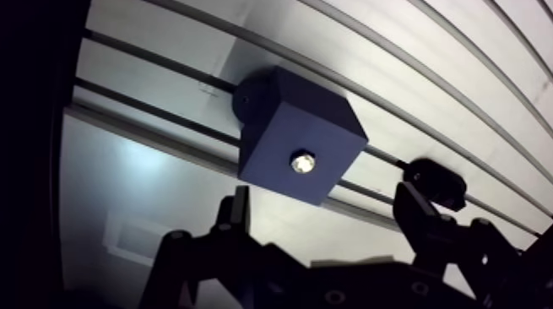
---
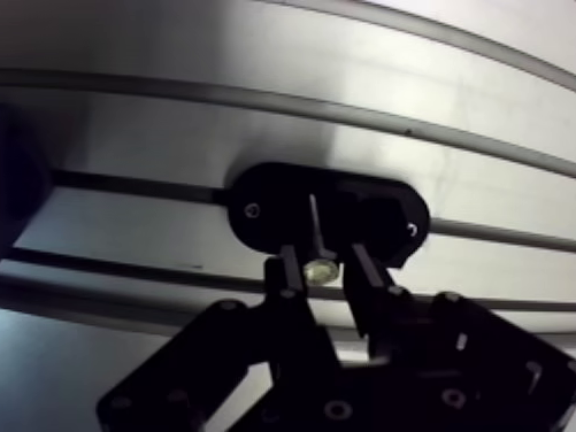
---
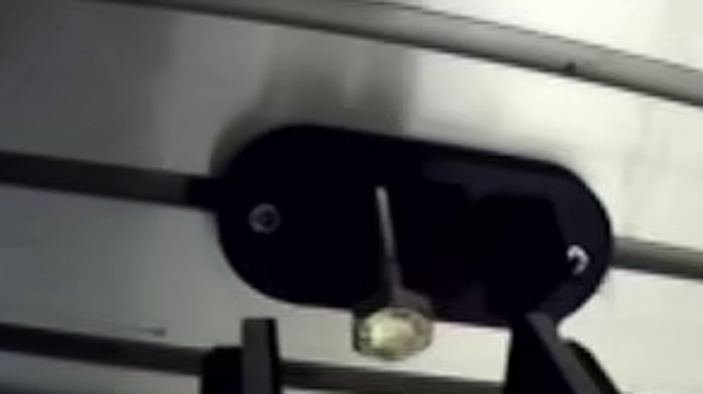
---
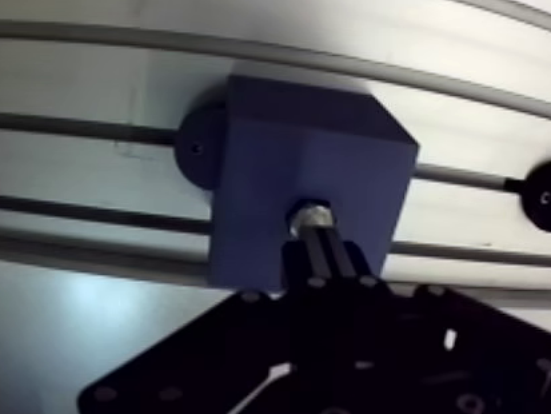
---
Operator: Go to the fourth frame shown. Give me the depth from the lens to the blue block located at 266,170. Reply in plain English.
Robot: The blue block located at 266,170 has a depth from the camera of 19.2 cm.
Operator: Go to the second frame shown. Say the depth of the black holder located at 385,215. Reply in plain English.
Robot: The z-distance from the camera to the black holder located at 385,215 is 20.8 cm.
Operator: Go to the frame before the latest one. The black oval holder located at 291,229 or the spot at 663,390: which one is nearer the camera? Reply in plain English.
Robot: Looking at the black oval holder located at 291,229 and the spot at 663,390, the camera sits closer to the black oval holder located at 291,229.
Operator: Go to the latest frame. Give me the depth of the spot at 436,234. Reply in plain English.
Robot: In camera coordinates, the spot at 436,234 has a depth of 29.8 cm.
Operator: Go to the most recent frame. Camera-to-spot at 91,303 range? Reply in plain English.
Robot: The range from the camera to the spot at 91,303 is 28.4 cm.
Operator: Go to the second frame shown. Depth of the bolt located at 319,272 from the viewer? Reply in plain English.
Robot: The picture puts the bolt located at 319,272 at a depth of 17.8 cm.
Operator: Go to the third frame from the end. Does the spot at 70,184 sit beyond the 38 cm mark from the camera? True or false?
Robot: False
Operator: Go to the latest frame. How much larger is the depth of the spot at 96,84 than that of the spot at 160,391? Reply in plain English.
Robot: The spot at 96,84 is farther from the camera than the spot at 160,391 by 14.1 cm.
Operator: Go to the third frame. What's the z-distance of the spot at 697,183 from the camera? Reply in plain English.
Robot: In camera coordinates, the spot at 697,183 has a depth of 24.4 cm.
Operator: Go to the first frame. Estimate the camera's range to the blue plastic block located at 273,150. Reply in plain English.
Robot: The range from the camera to the blue plastic block located at 273,150 is 23.5 cm.
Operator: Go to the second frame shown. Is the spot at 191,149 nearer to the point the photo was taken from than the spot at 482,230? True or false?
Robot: True
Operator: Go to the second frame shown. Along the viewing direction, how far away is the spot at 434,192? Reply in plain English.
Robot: The picture puts the spot at 434,192 at a depth of 22.4 cm.
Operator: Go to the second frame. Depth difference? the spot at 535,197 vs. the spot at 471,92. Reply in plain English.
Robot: The additional distance from the camera to the spot at 535,197, beyond the spot at 471,92, is 3.2 cm.
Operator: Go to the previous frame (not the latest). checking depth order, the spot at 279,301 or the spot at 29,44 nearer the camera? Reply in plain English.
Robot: In the depth comparison of the spot at 279,301 and the spot at 29,44, the closer one is the spot at 29,44.
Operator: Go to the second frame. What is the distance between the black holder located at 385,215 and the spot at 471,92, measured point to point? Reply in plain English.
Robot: The direct distance between the black holder located at 385,215 and the spot at 471,92 works out to 7.7 cm.
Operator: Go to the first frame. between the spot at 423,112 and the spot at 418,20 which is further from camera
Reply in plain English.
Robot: Of the spot at 423,112 and the spot at 418,20, the one farther from the camera is the spot at 423,112.
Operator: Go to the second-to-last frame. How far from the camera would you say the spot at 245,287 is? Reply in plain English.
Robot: Looking through the camera, the spot at 245,287 is about 23.9 cm away.
